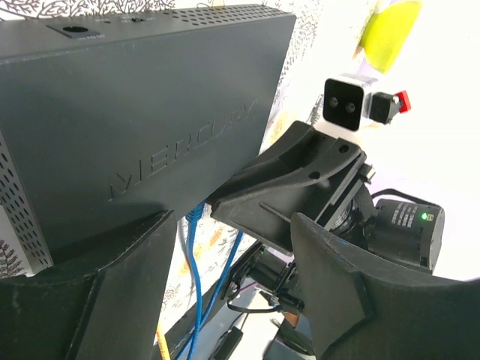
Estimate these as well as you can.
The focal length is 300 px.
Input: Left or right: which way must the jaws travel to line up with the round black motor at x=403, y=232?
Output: Right.
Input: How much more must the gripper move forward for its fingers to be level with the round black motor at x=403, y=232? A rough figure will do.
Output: Approximately 5 cm.
